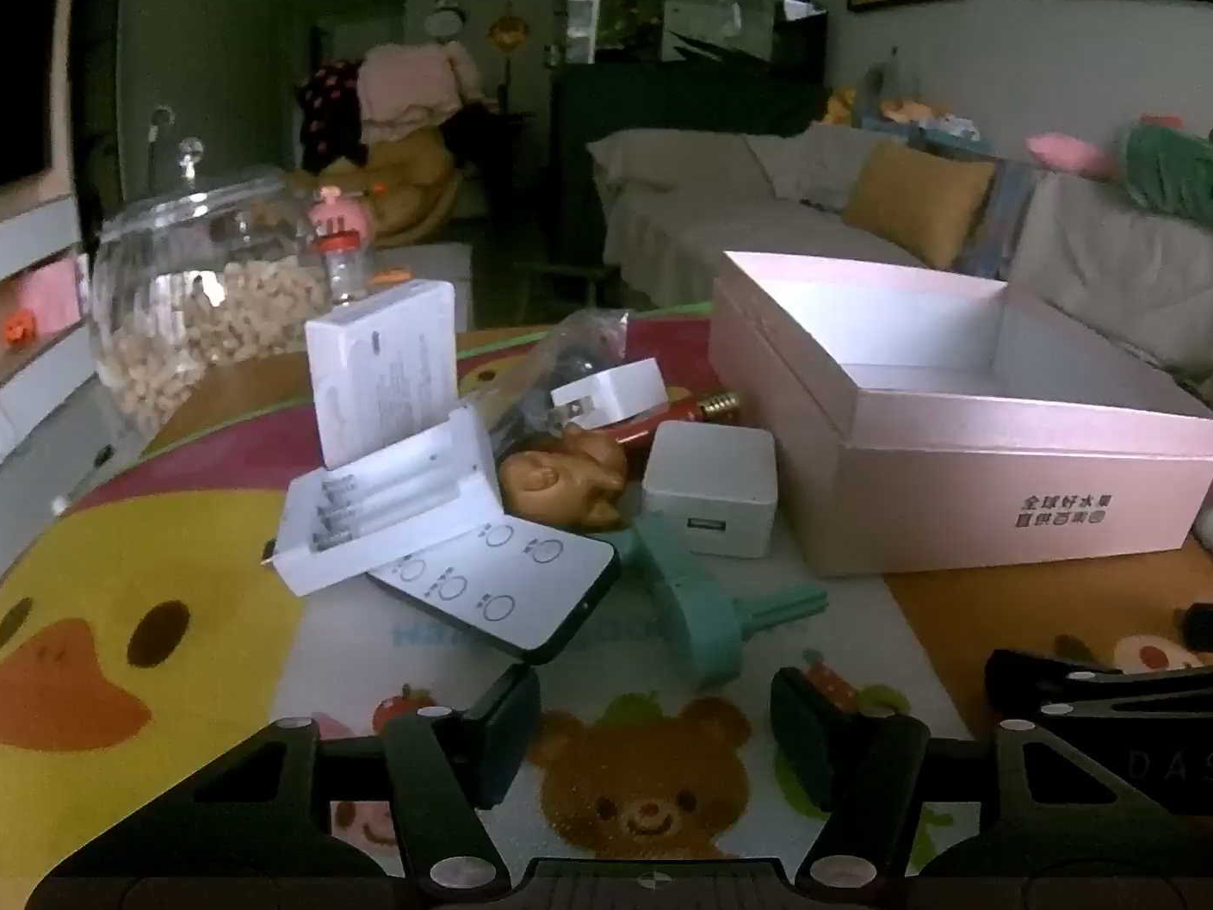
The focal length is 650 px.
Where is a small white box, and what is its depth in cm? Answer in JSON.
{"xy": [709, 476], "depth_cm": 21.8}
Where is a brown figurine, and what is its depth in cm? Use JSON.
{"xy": [566, 487], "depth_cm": 20.8}
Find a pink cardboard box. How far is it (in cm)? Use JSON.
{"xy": [949, 421], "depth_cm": 18.0}
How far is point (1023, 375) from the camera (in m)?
0.348
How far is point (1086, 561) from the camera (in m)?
0.224
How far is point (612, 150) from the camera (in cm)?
181.7
